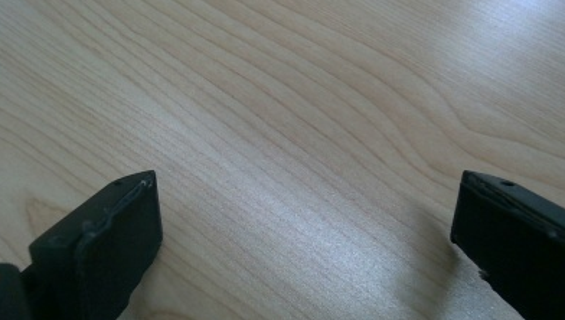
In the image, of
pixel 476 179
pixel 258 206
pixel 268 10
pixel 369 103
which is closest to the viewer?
pixel 476 179

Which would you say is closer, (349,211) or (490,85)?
(349,211)

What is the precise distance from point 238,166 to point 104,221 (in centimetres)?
5.5

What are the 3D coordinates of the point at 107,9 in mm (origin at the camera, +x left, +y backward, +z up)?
(83, -148, 72)

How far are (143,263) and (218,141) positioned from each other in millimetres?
53

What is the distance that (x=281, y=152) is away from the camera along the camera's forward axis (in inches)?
4.52

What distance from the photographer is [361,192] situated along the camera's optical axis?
109 millimetres

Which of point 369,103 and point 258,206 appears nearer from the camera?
point 258,206

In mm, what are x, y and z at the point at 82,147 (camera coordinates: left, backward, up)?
(73, -113, 4)

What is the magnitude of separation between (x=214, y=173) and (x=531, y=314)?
92 millimetres

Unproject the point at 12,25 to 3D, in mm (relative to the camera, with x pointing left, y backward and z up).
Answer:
(123, -141, 62)

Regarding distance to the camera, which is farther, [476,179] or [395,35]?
[395,35]

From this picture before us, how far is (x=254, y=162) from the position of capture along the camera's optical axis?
113mm

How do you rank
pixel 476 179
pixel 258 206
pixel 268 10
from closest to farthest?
pixel 476 179 < pixel 258 206 < pixel 268 10

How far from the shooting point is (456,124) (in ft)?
0.404

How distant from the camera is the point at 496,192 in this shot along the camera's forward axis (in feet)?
0.237

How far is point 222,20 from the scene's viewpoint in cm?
14.6

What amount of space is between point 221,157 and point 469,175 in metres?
0.077

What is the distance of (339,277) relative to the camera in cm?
9.6

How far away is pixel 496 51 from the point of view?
0.467ft

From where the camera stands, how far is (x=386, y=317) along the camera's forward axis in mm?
91

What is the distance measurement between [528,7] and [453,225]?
13.5 cm

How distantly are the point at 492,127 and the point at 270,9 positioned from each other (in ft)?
0.359
